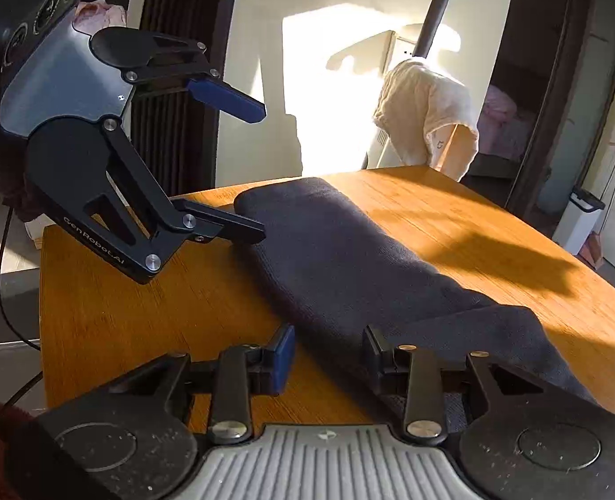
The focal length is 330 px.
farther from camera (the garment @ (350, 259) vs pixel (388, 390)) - The garment @ (350, 259).
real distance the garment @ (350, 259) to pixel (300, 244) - 0.038 m.
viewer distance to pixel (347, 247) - 0.251 m.
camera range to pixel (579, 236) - 1.562 m.
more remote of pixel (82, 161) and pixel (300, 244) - Pixel (300, 244).
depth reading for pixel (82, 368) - 0.151 m.
